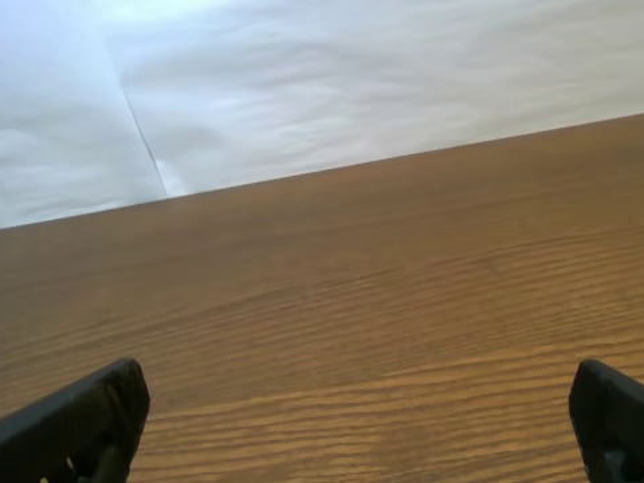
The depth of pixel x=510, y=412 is 10.5 inches.
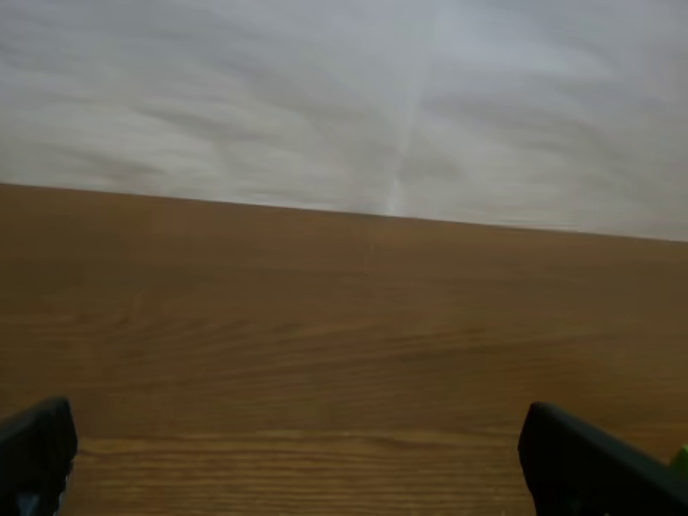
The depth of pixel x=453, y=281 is 22.0 inches.
